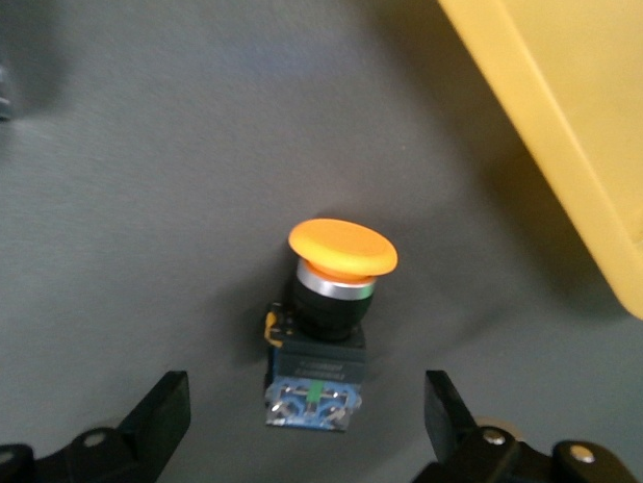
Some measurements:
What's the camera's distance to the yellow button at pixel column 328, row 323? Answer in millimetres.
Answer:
143 mm.
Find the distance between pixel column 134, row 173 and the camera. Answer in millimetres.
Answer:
146 mm.
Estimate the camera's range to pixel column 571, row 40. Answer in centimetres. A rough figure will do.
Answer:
15 cm.
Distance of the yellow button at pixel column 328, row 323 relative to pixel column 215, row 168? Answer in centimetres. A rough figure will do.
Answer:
7 cm.
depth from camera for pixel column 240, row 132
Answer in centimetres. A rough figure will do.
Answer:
15 cm.
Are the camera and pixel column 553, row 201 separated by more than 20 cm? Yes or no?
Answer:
No.
